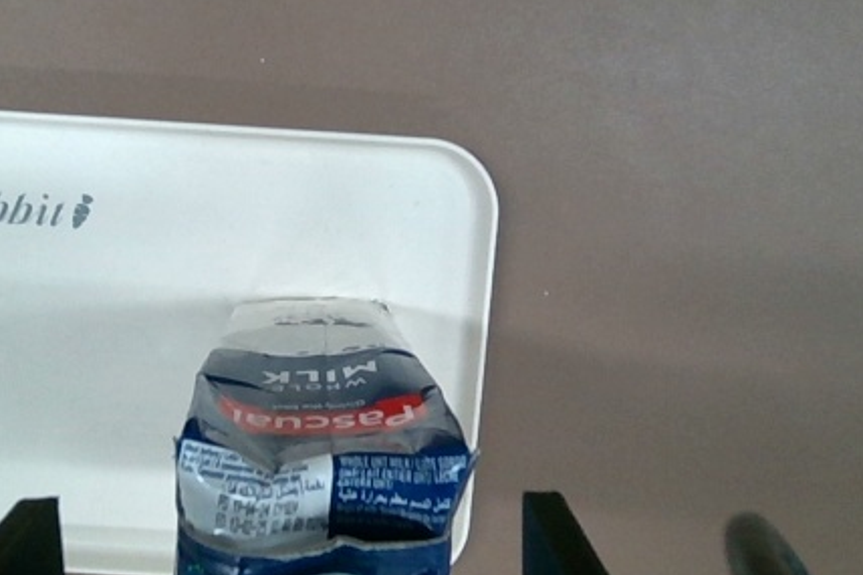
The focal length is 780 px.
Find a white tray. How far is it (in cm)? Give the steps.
Location: (19, 360)
Opposite edges: (140, 573), (168, 124)
Apparent span = √((168 − 140)² + (573 − 124)²) = 450 px
Actual span ≈ 22.1 cm
Depth = focal length × actual span / apparent span = 780 × 22.1 / 450 = 38.3 cm
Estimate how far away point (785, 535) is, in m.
0.393
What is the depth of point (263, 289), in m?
0.370
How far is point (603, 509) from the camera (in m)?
0.391
